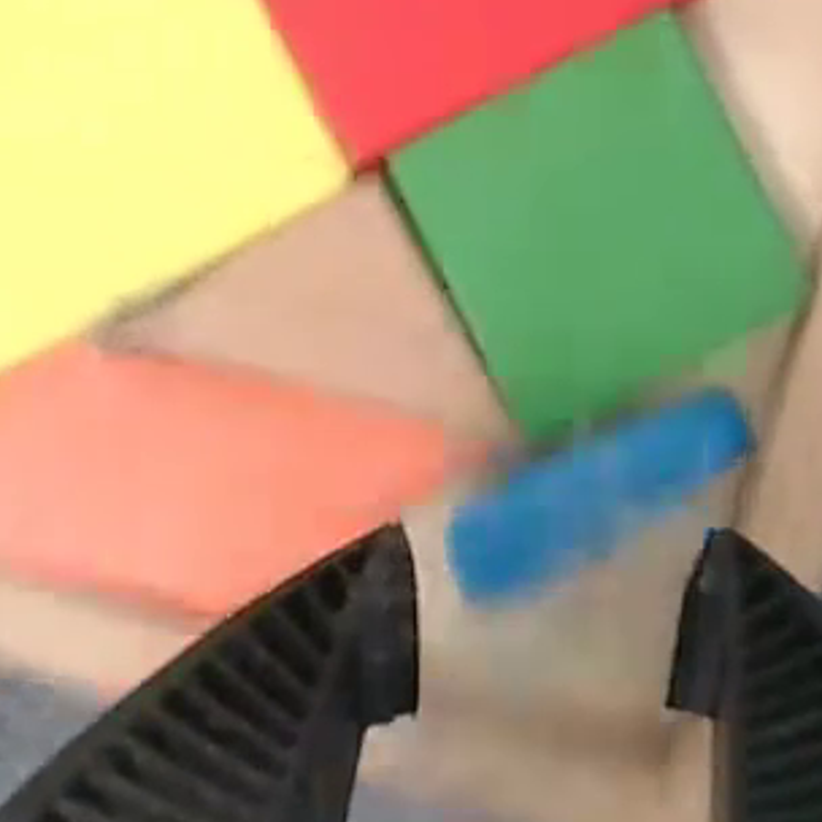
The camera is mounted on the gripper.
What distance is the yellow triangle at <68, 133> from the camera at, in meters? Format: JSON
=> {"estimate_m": 0.148}
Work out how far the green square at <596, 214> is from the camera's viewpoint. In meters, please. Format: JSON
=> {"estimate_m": 0.147}
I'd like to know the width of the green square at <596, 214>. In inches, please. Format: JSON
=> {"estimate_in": 1.5}
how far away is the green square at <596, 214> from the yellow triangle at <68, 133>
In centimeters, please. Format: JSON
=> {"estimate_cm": 6.4}
